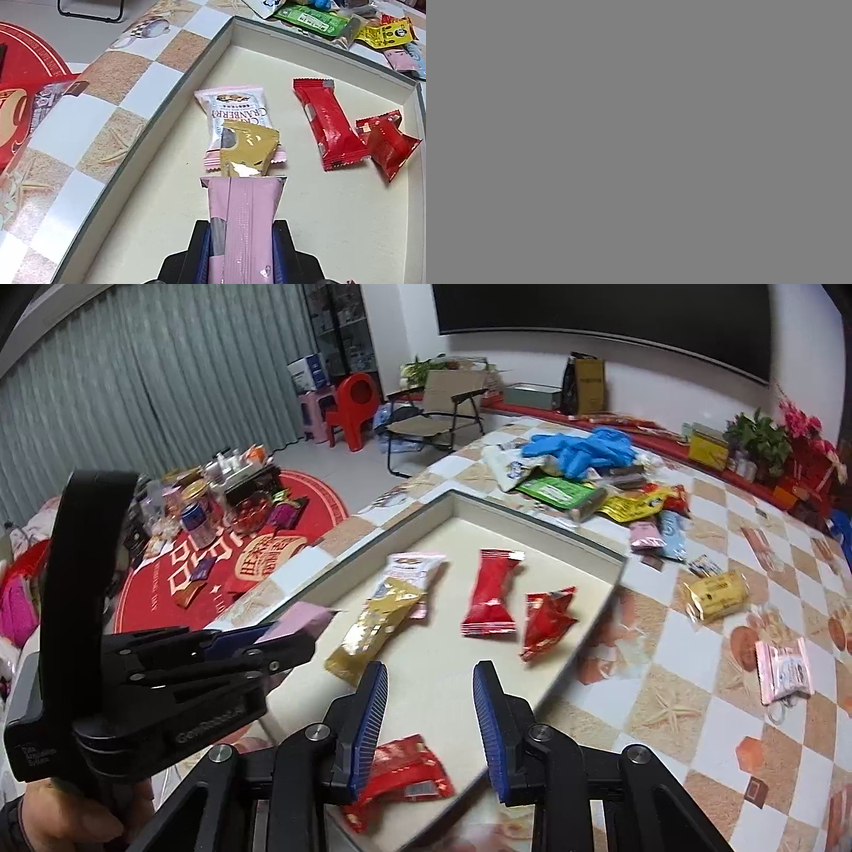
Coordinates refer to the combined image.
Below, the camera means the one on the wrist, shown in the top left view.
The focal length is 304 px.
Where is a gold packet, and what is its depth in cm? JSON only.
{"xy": [249, 151], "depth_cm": 20.0}
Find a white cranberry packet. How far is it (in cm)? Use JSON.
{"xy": [235, 109], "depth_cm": 22.3}
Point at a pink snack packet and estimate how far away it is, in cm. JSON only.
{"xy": [245, 271], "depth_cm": 10.0}
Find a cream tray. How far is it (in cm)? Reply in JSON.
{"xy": [371, 212], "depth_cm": 20.9}
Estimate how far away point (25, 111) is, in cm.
31.9
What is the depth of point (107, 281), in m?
0.157
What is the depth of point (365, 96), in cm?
29.0
